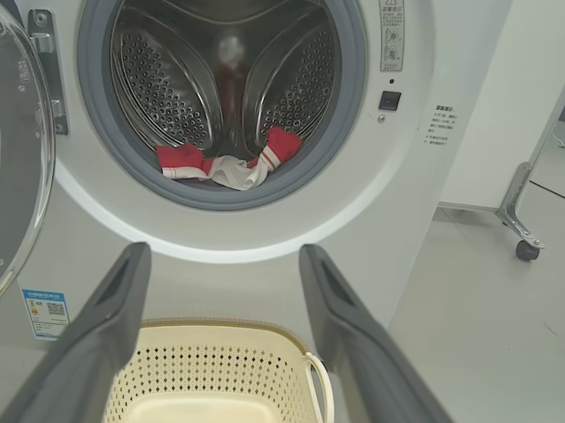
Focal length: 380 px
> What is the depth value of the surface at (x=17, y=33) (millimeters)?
239mm
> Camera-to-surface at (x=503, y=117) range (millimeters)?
1102mm
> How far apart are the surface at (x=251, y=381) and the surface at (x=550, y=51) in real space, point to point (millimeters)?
1067mm
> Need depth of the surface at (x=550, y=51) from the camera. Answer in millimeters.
1014mm
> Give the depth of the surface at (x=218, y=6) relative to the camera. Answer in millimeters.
672mm
